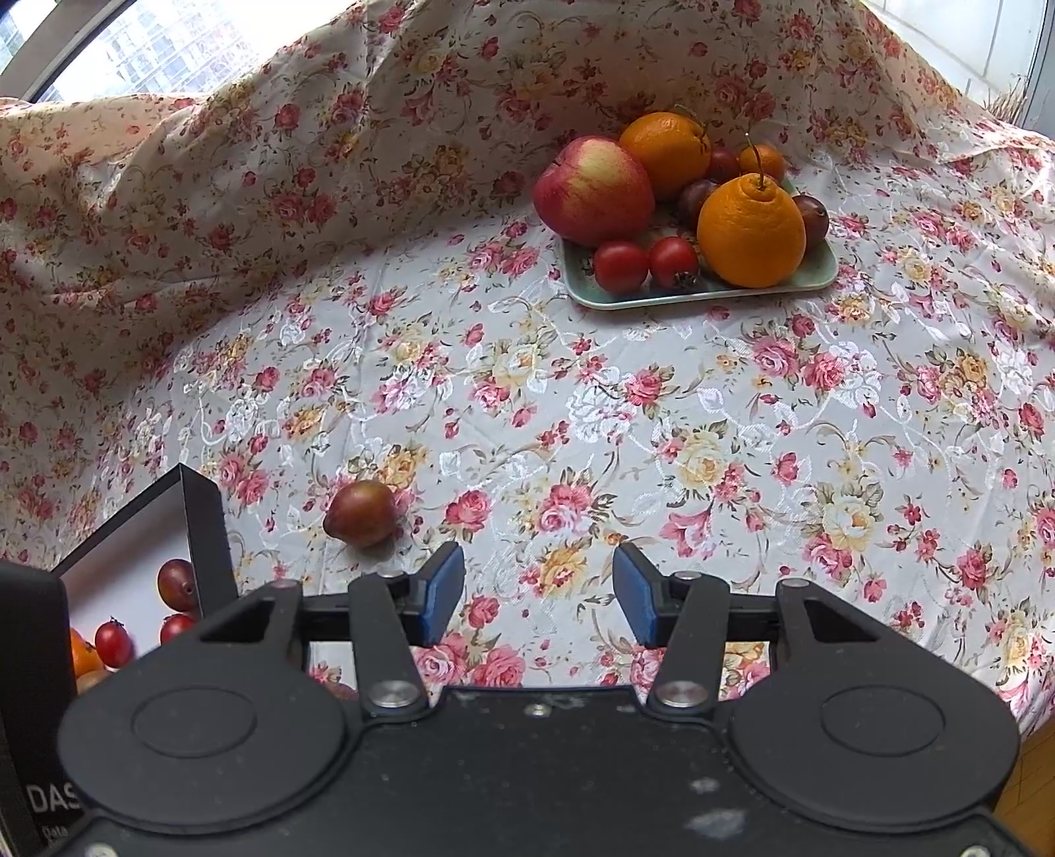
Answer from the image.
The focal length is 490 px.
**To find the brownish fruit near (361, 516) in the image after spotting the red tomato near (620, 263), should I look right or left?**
left

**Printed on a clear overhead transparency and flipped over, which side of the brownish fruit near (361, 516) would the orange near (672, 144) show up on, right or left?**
left

